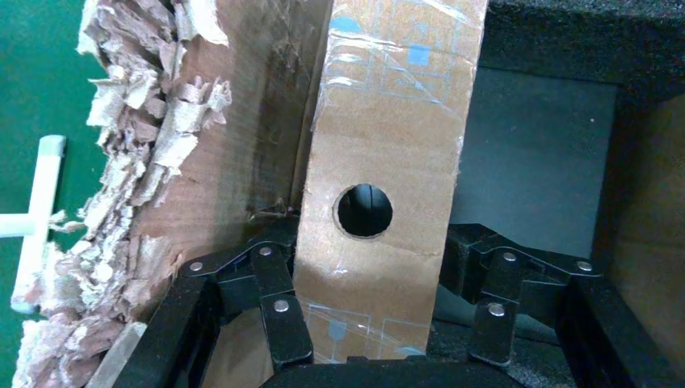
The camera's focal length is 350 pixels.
**Question:** Point to a cardboard box, then give the depth in inches.
**Answer:** (388, 145), 4.8 inches

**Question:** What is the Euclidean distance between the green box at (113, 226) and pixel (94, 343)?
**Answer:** I don't see any green box in this image.

